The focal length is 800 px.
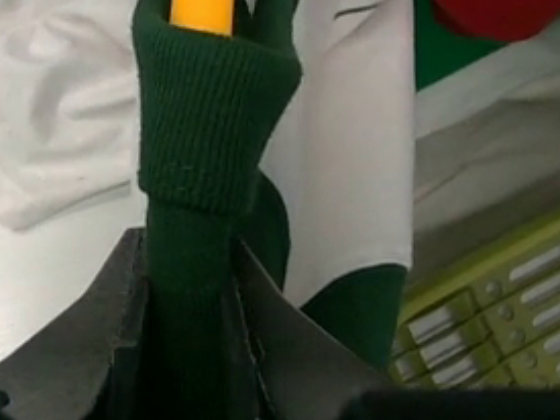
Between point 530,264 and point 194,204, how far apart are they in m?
0.450

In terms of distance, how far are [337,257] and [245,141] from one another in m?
0.109

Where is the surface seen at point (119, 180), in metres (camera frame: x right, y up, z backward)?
(-0.097, 0.018, -0.474)

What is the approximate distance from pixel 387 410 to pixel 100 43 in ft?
1.381

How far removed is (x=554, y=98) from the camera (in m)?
0.523

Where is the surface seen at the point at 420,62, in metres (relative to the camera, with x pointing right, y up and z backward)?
(0.079, 0.084, -0.456)

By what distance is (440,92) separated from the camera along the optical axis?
468mm

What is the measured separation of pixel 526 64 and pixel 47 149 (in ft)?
0.913

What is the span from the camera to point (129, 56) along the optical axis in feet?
1.427

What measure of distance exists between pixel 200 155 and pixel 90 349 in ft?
0.130

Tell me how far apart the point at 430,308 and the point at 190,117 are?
40.8 cm

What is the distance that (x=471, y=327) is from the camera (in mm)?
516

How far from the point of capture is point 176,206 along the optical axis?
0.393 feet

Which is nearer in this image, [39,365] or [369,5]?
[39,365]

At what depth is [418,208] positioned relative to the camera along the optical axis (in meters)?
0.510

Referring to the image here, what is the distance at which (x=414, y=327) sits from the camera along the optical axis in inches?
19.85

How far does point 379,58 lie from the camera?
246mm

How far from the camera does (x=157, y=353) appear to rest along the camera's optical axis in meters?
0.117

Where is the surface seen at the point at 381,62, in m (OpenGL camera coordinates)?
(0.031, 0.045, -0.245)
